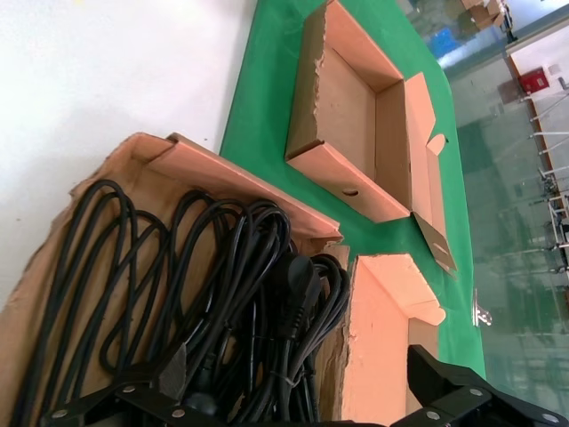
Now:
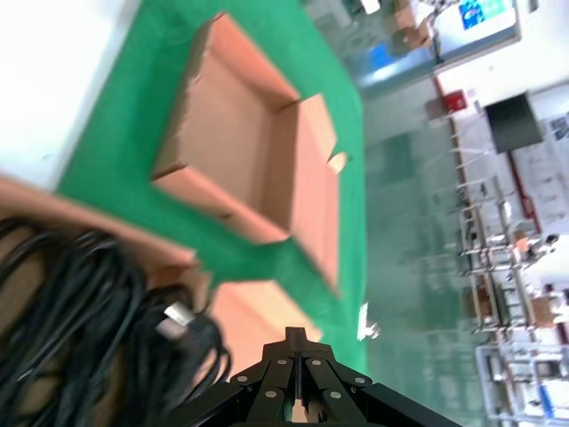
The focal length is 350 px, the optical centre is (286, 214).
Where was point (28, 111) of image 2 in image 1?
[188, 99]
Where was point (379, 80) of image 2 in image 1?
[445, 66]
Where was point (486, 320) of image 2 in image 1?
out of view
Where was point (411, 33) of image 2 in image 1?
[479, 12]
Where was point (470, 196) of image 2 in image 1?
[559, 183]
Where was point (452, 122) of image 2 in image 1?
[532, 103]
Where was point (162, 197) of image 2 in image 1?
[295, 175]
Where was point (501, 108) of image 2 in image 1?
out of view
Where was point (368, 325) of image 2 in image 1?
[480, 312]
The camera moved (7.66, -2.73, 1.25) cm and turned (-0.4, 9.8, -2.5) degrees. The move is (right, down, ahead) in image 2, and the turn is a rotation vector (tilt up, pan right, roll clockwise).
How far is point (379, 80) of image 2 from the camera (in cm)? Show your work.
Same point in image 1: (445, 66)
Lens distortion: small
Without the rotation = (445, 66) rotated by (0.4, -9.8, 2.5) degrees = (384, 78)
Disparity in x = 384 − 379 = 5 px, too small to triangulate
Estimated depth ≈ 346.2 cm
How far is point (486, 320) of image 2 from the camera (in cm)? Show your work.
Same point in image 1: out of view, so can't triangulate
Estimated depth ≈ 390.9 cm
